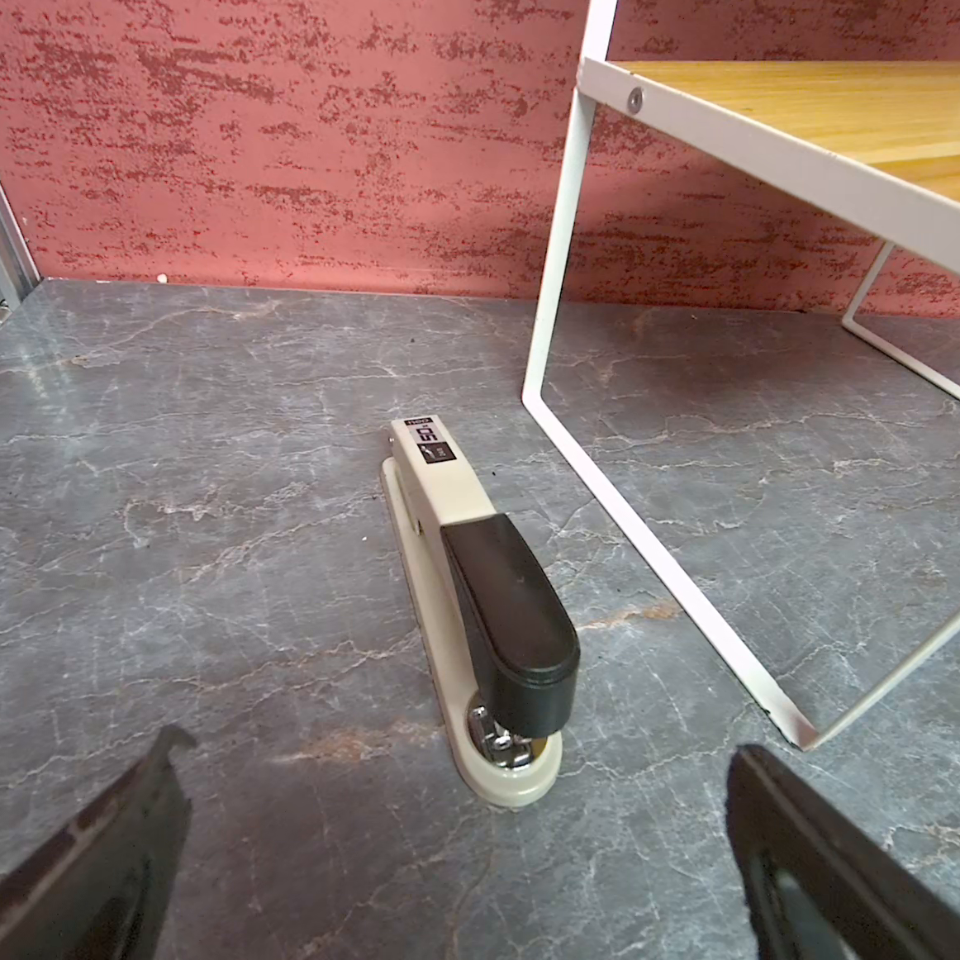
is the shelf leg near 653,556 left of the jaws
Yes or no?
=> No.
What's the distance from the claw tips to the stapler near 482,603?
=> 7.0 cm.
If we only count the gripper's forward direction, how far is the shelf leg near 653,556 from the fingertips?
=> 14.7 cm.
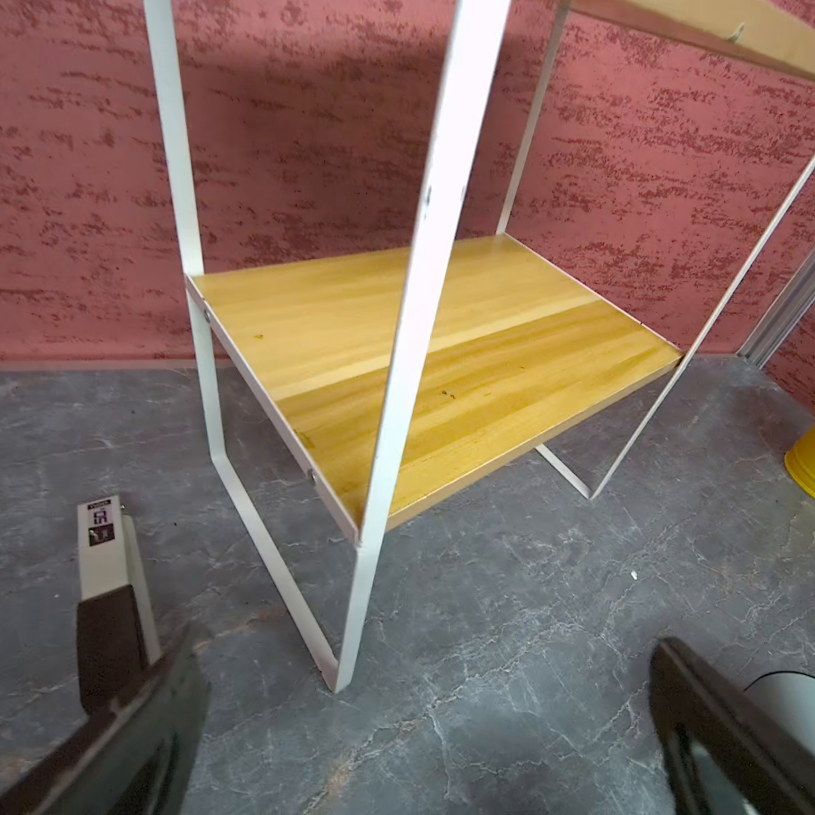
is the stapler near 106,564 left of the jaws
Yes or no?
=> Yes.
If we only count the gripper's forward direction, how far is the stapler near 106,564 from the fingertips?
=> 13.4 cm.
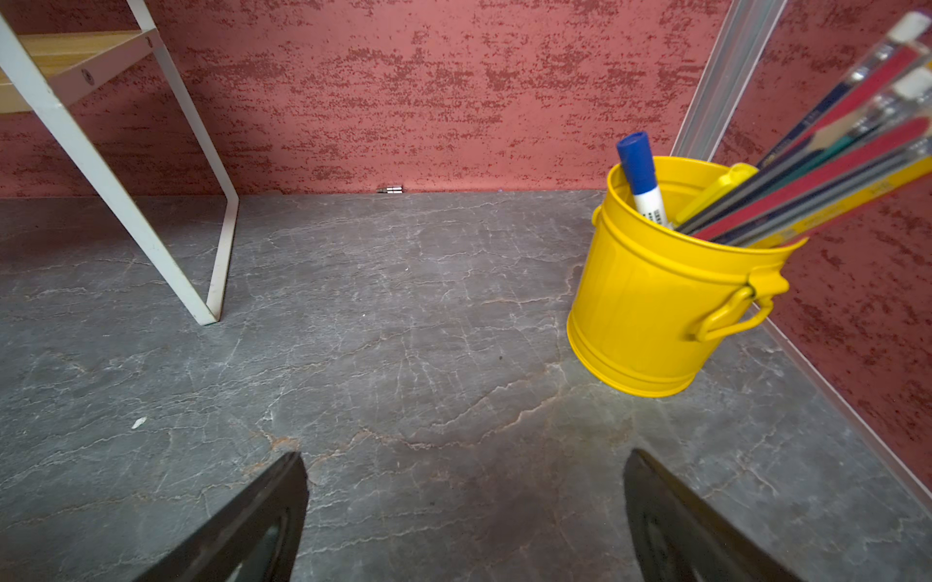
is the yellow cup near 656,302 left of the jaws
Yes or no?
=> No.
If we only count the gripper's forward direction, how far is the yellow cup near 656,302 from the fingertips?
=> 9.1 cm.
